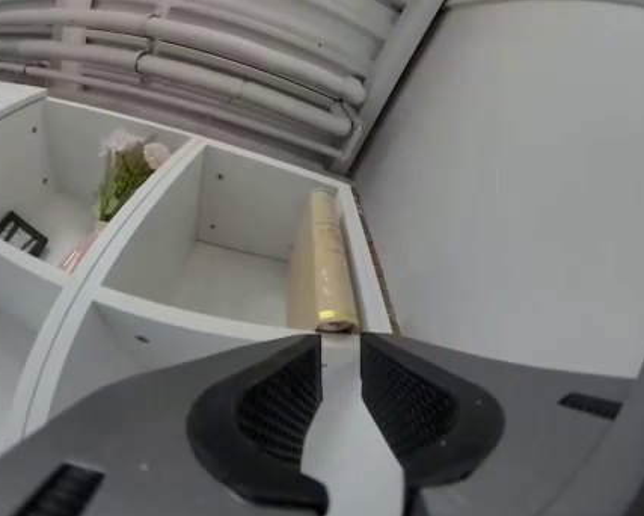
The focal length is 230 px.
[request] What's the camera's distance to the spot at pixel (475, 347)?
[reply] about 17.3 inches
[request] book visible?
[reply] yes
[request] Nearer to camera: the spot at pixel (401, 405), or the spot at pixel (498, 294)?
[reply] the spot at pixel (401, 405)
